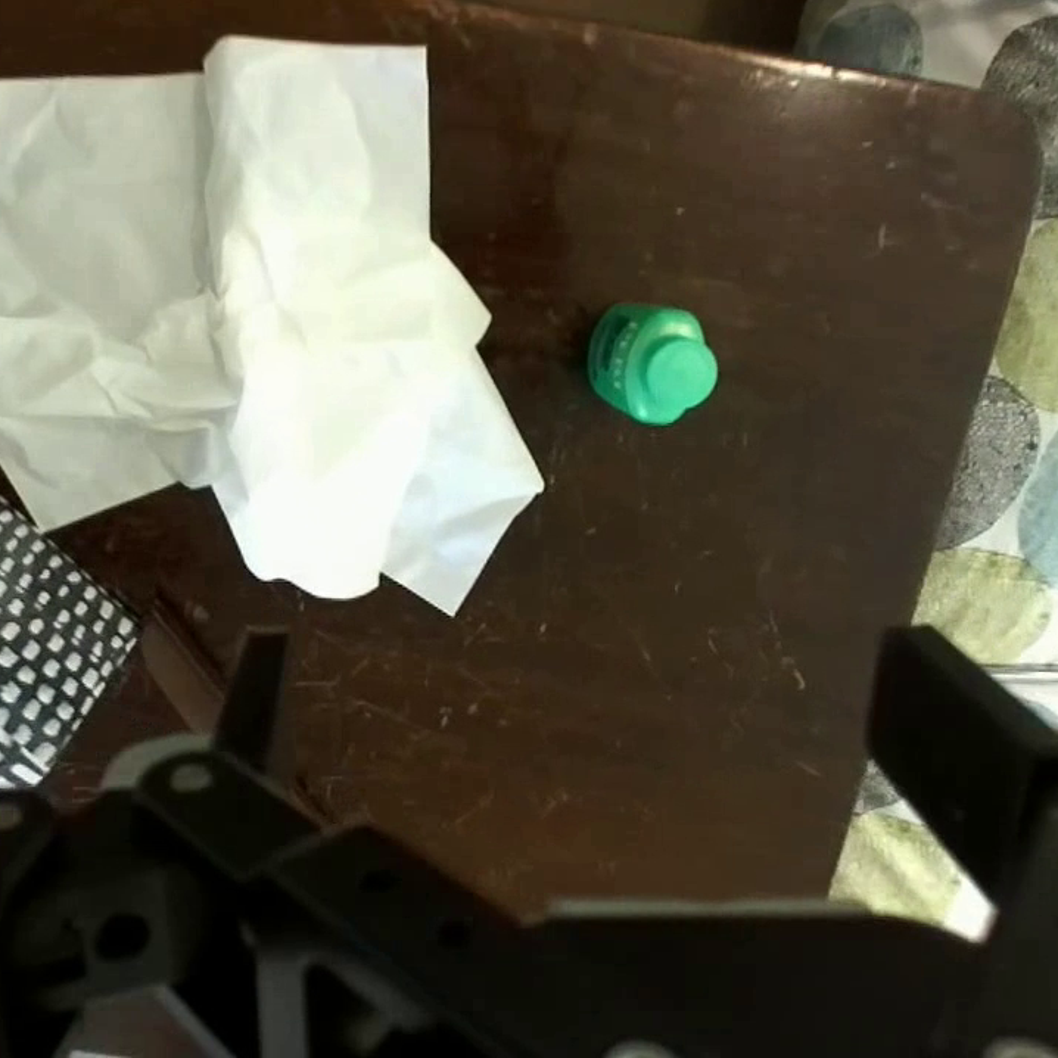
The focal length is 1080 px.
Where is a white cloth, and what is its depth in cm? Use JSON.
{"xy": [224, 319], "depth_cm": 39.4}
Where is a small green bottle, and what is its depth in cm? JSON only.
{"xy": [650, 355], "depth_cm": 33.7}
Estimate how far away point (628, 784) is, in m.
0.478
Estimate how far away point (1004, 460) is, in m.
0.796
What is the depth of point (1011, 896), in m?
0.088
